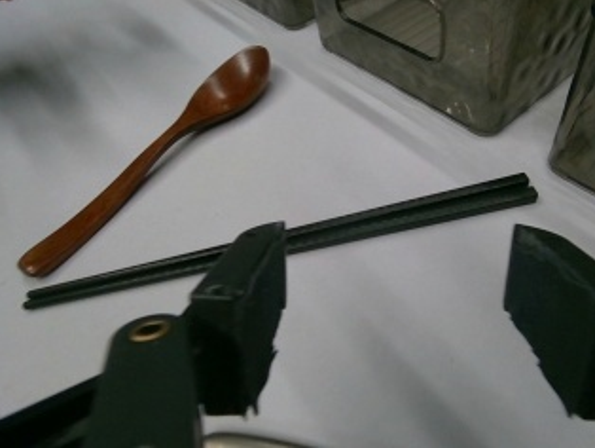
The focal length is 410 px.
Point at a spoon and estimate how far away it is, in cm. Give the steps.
Location: (230, 92)
Edges: (35, 277), (268, 53)
Apparent size = √((268 - 35)² + (277 - 53)²) = 323 px
Real size ≈ 17.7 cm
Depth = focal length · real size / apparent size = 410 · 17.7 / 323 = 22.5 cm
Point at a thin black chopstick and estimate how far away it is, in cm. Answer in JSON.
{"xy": [499, 194], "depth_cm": 18.9}
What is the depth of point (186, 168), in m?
0.235
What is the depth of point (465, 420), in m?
0.137
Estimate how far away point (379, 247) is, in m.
0.184
